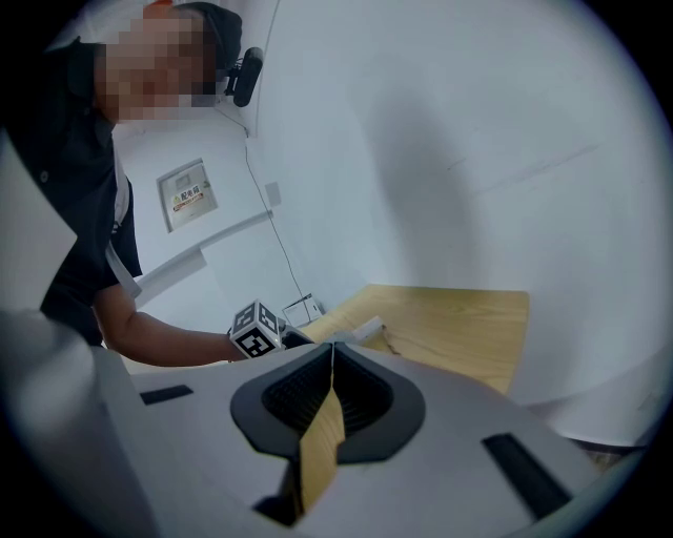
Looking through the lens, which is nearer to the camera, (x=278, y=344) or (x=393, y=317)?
(x=278, y=344)

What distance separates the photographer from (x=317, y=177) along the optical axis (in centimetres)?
67.7

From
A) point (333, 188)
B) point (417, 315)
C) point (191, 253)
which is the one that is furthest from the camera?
point (191, 253)

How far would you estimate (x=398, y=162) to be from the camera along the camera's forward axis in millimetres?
356

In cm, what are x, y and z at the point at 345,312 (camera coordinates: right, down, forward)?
(3.5, 17.6, 59.5)

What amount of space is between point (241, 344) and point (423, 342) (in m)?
0.350

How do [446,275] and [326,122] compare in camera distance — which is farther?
[326,122]

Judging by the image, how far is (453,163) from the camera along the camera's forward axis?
253mm

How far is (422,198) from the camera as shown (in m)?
0.356

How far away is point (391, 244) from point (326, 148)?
1.459 feet

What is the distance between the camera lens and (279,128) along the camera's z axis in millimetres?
715

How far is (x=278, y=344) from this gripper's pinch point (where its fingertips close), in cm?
19.1

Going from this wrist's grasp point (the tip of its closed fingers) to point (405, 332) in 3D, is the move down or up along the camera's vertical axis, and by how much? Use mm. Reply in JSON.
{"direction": "down", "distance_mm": 103}

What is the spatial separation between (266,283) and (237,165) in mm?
1069

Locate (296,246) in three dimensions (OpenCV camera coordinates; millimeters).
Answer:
(-335, -171, 1291)

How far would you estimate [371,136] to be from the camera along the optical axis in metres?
0.370

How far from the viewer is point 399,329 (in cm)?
36.6

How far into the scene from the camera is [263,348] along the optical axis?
245mm

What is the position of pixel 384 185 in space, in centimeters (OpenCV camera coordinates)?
(14.2, -24.2, 43.1)

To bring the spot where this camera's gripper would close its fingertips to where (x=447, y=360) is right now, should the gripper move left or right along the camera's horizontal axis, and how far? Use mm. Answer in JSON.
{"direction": "right", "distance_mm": 198}

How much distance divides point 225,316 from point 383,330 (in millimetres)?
1343

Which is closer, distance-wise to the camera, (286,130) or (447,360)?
(447,360)

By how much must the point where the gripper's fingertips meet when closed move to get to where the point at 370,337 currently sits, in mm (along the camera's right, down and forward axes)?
(91, 121, 259)

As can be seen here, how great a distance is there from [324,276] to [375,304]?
1.936ft

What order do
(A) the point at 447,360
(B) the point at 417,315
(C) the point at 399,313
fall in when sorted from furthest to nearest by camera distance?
(C) the point at 399,313
(B) the point at 417,315
(A) the point at 447,360

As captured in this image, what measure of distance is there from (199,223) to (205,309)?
2.336ft

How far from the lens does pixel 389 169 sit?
388 millimetres
